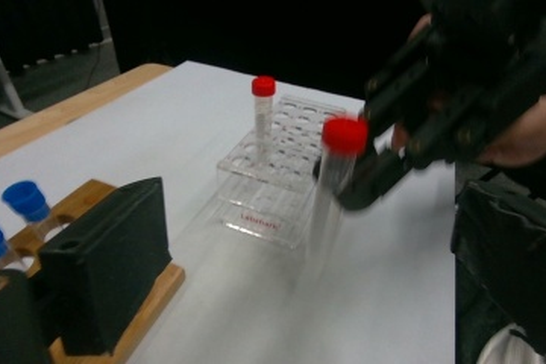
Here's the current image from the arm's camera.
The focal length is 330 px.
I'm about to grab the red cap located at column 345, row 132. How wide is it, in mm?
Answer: 20 mm.
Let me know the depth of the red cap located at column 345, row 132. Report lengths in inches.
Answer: 6.0 in.
